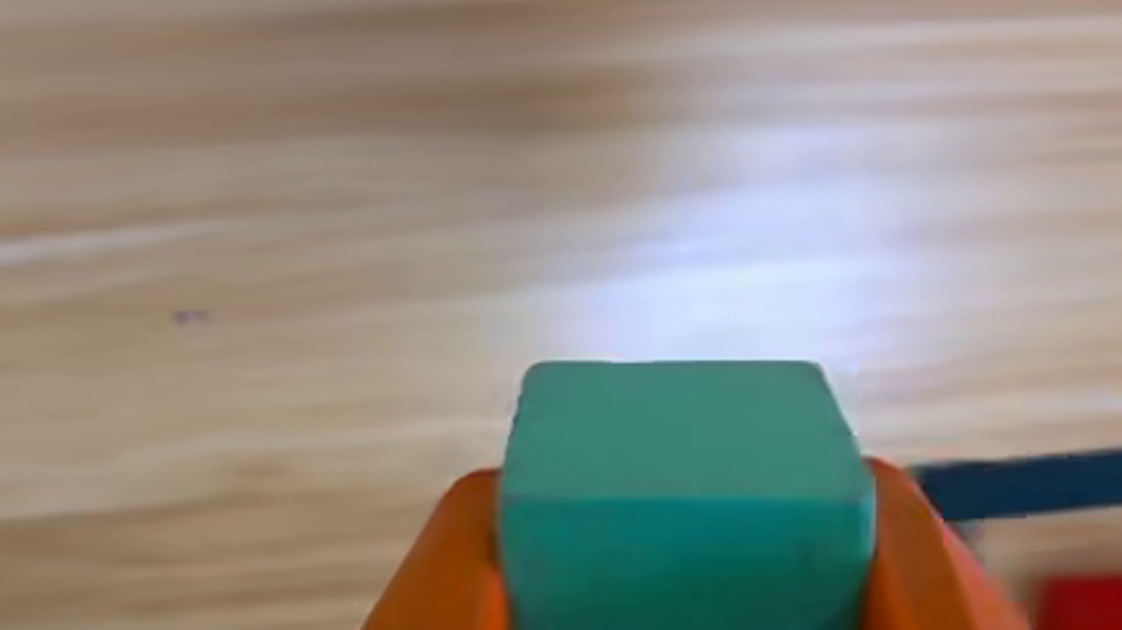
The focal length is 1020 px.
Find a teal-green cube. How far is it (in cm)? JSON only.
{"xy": [690, 501], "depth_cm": 11.1}
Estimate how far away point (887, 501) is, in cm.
12.3
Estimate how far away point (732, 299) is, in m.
0.271
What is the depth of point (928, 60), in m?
0.247
